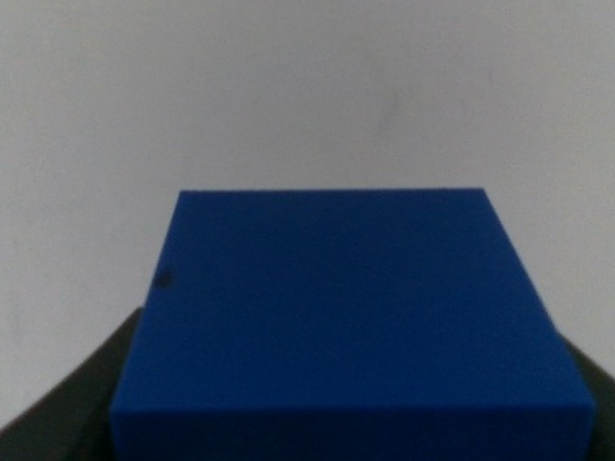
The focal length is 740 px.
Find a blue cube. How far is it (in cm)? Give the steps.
Location: (347, 321)
Endpoints: (138, 326), (553, 326)
Apparent span = 553 − 138 = 415 px
Actual span ≈ 5.4 cm
Distance = focal length × actual span / apparent span = 740 × 5.4 / 415 = 9.6 cm
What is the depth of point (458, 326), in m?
0.094
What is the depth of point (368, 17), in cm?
25.8
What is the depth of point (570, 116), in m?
0.262
